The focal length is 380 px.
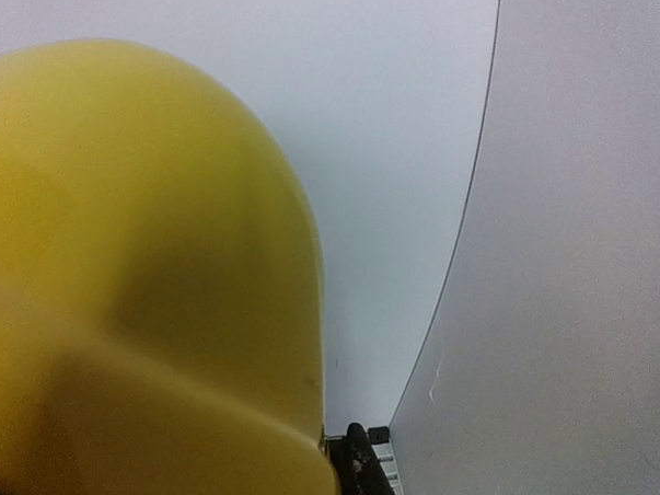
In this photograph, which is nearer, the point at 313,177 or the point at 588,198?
the point at 588,198

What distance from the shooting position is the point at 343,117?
253 millimetres

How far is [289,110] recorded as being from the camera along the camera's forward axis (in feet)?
0.803

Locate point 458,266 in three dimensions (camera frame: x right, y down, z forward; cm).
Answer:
(11.7, 1.7, 33.2)

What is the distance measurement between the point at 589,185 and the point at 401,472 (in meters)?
0.442

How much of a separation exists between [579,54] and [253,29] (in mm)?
197

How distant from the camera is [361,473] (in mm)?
68

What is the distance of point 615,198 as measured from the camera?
151mm

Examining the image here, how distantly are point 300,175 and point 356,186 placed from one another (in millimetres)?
44

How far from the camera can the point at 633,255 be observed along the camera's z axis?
141 mm

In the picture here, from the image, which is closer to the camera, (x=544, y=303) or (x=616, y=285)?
(x=616, y=285)

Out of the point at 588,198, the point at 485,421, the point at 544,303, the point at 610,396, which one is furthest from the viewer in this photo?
the point at 485,421

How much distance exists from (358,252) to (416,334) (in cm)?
13.7

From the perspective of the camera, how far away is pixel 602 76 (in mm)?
147

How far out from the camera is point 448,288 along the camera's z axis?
35.3cm

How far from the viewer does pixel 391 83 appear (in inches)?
9.56

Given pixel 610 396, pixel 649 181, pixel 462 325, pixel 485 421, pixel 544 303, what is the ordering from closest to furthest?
pixel 649 181
pixel 610 396
pixel 544 303
pixel 485 421
pixel 462 325

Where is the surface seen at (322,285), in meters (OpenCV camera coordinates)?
(-0.007, 0.033, 0.332)

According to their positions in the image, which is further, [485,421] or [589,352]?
[485,421]

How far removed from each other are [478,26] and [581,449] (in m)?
0.284

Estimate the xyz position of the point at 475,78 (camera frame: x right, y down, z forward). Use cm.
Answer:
(10.8, -12.5, 24.6)

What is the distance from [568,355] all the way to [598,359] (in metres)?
0.025

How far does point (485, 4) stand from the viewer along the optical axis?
8.41 inches
